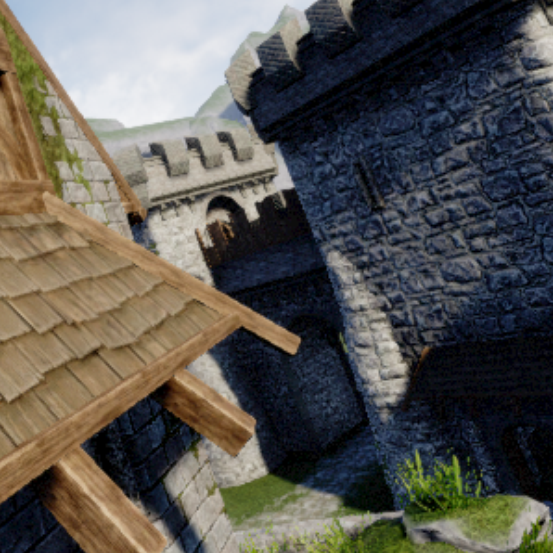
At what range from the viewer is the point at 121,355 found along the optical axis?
3.22 metres

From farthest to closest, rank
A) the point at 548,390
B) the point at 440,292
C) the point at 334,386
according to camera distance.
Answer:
the point at 334,386 → the point at 440,292 → the point at 548,390

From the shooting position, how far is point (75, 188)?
4.37 metres

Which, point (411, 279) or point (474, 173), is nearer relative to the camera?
point (474, 173)

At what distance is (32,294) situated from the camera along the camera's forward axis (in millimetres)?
3096

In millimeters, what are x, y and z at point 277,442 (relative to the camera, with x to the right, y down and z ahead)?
(-258, 7938, 32338)

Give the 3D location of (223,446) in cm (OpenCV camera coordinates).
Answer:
(-32, 91, 354)

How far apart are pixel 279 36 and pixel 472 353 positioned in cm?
1193

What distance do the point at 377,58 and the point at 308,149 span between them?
458 cm

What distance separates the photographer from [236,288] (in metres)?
31.5

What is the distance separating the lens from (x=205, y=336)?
12.8 ft

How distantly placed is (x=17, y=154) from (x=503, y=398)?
746 inches

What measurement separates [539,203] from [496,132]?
7.22 ft

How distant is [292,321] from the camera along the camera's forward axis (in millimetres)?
29919

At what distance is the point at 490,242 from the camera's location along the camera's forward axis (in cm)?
1889

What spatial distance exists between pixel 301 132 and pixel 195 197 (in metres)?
11.9

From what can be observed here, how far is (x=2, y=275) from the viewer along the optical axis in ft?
9.92

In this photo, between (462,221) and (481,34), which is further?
(462,221)

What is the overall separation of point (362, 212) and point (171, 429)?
689 inches

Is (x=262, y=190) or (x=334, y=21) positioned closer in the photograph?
(x=334, y=21)

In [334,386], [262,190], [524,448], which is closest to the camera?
[524,448]

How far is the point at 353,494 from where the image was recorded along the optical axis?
2615cm

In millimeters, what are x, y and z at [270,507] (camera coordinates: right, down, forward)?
(-565, 9238, 27271)
